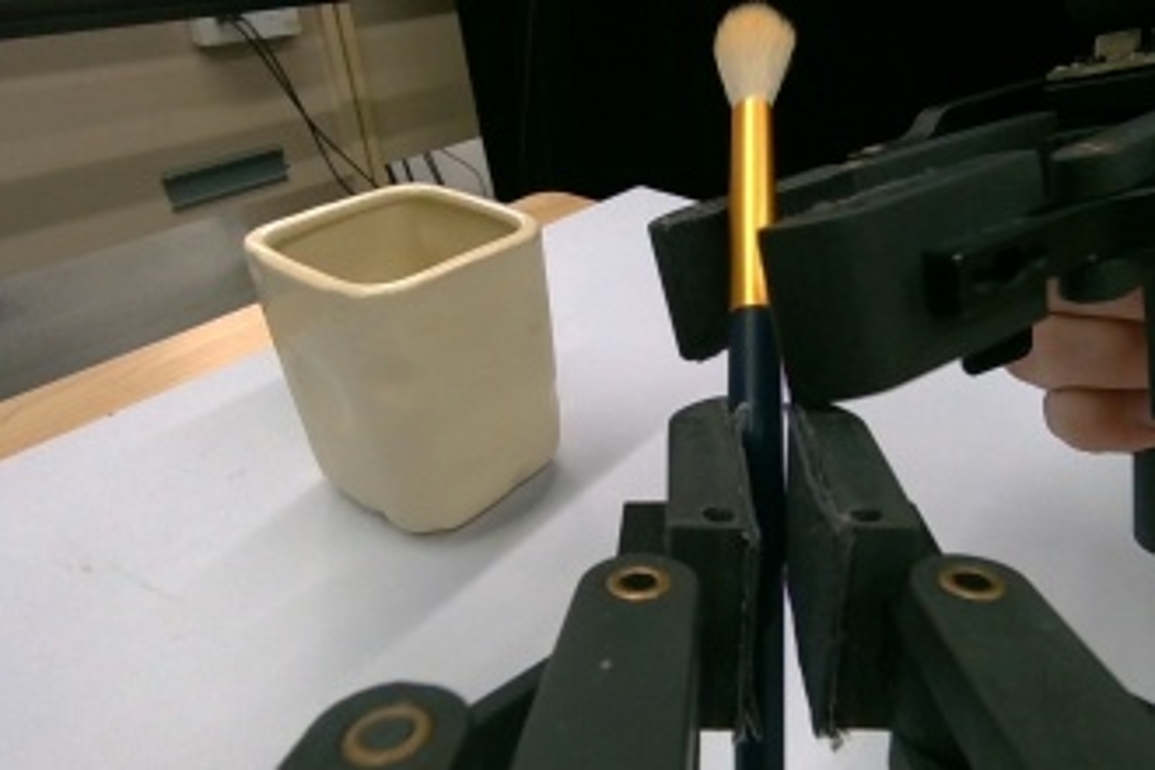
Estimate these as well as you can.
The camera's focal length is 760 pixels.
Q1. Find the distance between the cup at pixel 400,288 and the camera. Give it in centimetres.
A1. 23.0 centimetres

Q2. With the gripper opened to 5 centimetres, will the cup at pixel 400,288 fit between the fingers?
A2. no

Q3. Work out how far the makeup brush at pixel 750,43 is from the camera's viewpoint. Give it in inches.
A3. 4.6 inches

